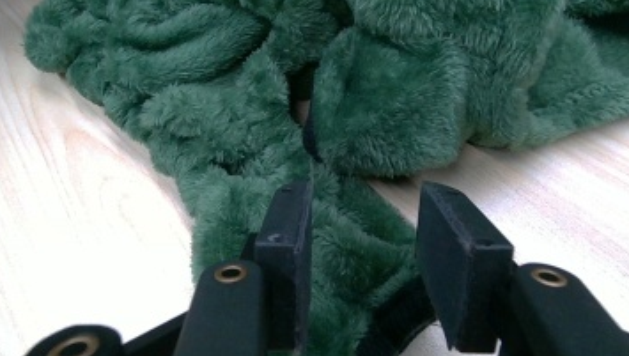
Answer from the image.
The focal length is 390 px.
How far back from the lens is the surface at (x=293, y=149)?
I'd say 14.5 cm.

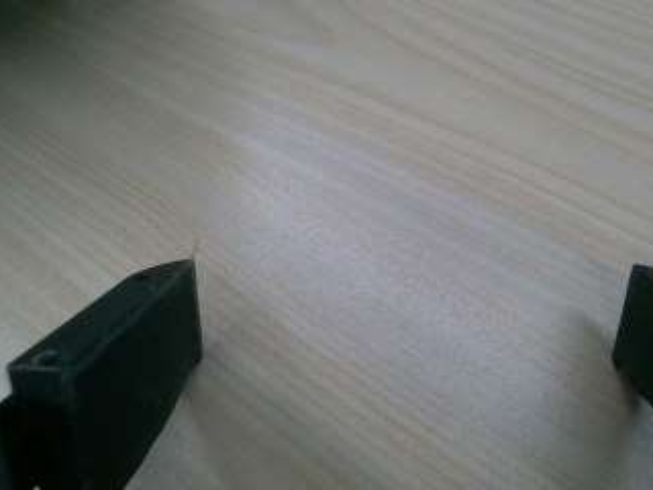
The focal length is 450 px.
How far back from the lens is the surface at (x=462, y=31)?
I'd say 14.4 cm.

